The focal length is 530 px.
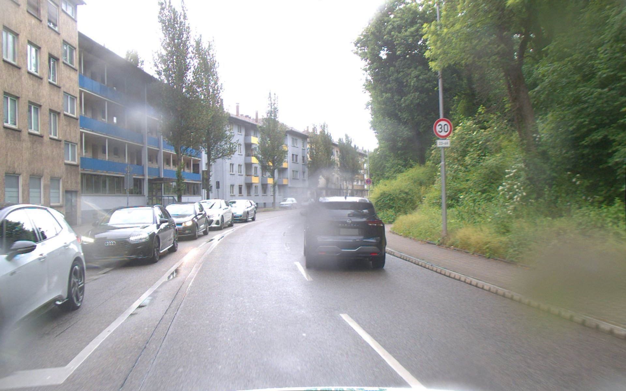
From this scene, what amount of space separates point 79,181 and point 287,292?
26571 mm

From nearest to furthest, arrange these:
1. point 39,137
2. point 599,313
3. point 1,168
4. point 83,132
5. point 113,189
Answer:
point 599,313 → point 1,168 → point 39,137 → point 83,132 → point 113,189

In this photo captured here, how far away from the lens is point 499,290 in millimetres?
9017

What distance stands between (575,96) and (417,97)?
2402cm

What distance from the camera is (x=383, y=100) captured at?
4249cm

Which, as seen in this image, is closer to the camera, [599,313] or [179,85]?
[599,313]

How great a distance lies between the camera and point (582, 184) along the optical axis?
14971 mm

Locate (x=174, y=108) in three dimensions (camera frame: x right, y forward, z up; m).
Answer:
(-10.94, 40.13, 6.07)

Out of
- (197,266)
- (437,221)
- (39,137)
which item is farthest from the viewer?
(39,137)

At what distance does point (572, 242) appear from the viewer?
1035 centimetres

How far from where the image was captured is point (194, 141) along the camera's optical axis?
137 ft

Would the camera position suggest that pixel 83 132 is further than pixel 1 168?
Yes

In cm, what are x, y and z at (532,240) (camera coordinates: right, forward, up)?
(446, 1094, -96)

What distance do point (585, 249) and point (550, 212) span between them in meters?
4.67

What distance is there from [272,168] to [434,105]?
3089 centimetres

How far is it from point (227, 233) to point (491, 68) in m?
13.7

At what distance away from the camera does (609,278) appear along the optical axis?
28.5ft

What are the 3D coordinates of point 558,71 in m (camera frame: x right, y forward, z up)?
(7.29, 15.92, 3.47)

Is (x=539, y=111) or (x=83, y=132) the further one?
(x=83, y=132)

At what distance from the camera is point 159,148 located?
4948 centimetres

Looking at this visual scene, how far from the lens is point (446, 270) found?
11297 millimetres

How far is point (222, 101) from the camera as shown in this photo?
155ft

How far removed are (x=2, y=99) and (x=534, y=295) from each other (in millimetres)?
23755
